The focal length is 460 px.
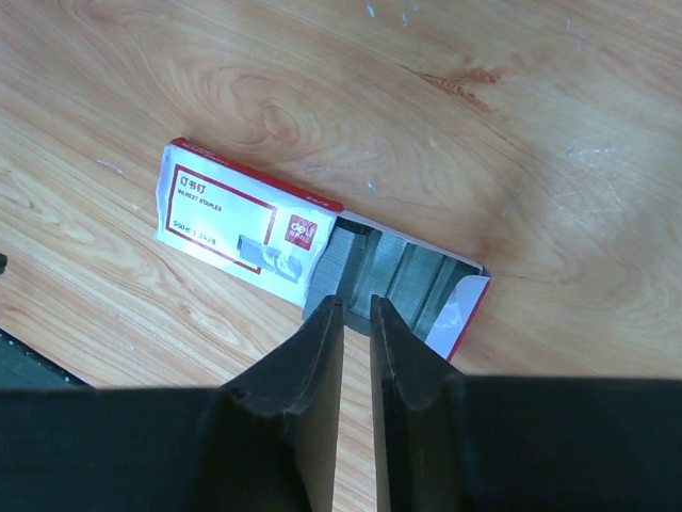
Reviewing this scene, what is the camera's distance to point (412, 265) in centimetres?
15.4

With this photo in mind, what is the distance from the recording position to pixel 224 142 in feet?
0.56

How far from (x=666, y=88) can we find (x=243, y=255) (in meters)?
0.14

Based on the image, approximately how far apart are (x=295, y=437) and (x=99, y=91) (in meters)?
0.18

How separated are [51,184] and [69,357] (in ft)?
0.29

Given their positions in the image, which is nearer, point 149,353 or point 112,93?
point 112,93

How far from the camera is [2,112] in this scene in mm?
200

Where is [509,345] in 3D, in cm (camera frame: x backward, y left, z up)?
(-15.7, -5.9, -3.1)

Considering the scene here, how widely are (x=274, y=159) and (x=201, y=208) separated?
0.104 feet

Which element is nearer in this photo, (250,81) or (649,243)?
(649,243)

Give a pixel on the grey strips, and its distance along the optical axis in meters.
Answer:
(388,272), 0.156 meters

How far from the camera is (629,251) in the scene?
135mm

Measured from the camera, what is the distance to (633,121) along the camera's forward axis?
125mm

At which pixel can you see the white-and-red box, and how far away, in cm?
(240, 224), 16.3 cm

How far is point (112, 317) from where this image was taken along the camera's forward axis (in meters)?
0.22

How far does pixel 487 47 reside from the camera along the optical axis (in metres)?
0.13

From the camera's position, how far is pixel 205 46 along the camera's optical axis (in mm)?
160

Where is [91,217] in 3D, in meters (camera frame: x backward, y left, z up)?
(-0.201, 0.109, 0.017)

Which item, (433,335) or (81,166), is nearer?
(433,335)
